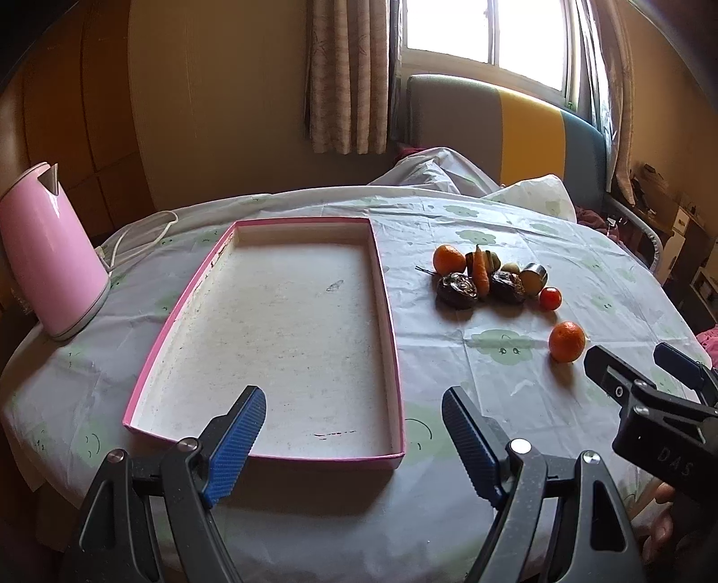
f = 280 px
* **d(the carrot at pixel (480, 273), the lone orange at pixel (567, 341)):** 118 millimeters
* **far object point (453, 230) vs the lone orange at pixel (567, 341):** point (453, 230)
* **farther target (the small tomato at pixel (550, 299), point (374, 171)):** point (374, 171)
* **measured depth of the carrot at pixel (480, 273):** 270 millimeters
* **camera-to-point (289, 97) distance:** 938 millimeters
